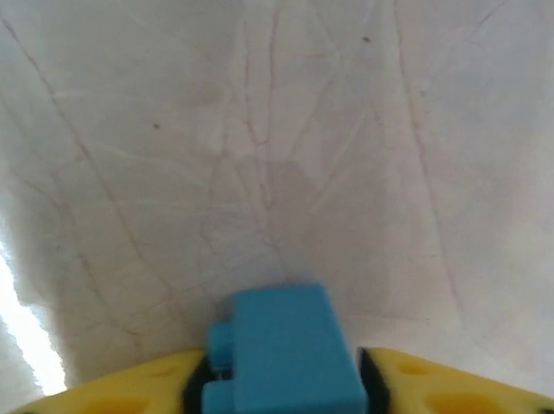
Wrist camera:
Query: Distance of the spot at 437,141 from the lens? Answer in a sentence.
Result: The spot at 437,141 has a depth from the camera of 8.7 cm.
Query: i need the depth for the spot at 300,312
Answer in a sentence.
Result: The estimated depth of the spot at 300,312 from the camera is 7.9 cm.
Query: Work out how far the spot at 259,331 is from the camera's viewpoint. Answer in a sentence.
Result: From where the picture was taken, the spot at 259,331 is about 7.4 cm away.
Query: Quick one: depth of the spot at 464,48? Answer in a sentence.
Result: The spot at 464,48 has a depth from the camera of 8.1 cm.
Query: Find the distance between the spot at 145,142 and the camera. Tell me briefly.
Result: The spot at 145,142 is at a depth of 7.0 cm.
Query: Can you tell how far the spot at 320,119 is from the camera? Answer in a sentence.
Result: From the look of it, the spot at 320,119 is 7.8 cm from the camera.
